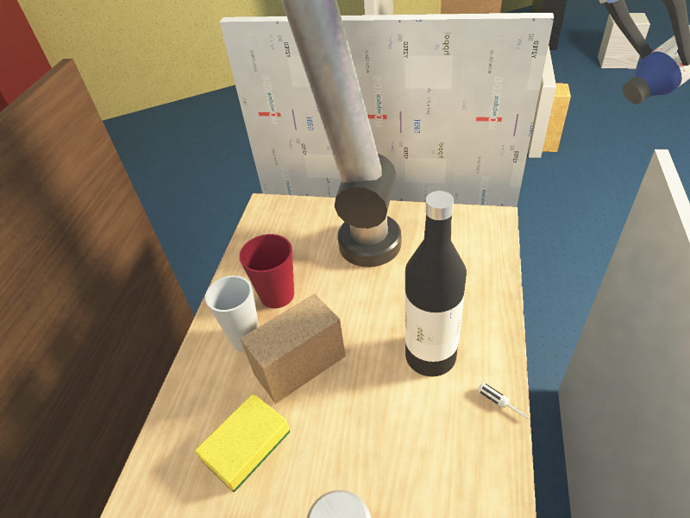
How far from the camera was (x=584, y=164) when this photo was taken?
2110mm

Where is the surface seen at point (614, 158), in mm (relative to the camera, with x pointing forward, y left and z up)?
(2121, -1088, 406)

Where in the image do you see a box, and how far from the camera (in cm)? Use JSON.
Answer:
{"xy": [294, 347], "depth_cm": 70.5}

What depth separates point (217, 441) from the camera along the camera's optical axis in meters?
0.687

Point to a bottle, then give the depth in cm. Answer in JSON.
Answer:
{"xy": [657, 73], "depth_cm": 60.9}

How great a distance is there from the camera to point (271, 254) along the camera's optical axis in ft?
2.869

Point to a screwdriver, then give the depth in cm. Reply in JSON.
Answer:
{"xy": [498, 397], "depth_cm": 71.5}

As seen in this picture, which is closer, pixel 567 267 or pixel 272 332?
pixel 272 332

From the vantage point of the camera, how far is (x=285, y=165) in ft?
3.671

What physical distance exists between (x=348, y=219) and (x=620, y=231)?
136.6 centimetres

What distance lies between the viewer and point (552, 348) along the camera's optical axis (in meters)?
1.533

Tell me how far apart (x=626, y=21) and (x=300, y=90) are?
0.547 metres

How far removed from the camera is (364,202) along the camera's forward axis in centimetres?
82.6

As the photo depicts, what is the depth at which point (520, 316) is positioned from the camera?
0.824 metres

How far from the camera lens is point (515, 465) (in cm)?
66.5

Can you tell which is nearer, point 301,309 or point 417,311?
point 417,311

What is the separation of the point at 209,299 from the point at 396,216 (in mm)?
412

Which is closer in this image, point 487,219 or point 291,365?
point 291,365

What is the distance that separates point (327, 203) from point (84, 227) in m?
0.474

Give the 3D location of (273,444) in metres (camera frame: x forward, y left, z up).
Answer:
(0.698, 0.095, -0.246)

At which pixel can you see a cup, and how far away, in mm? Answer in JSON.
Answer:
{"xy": [266, 257], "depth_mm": 877}
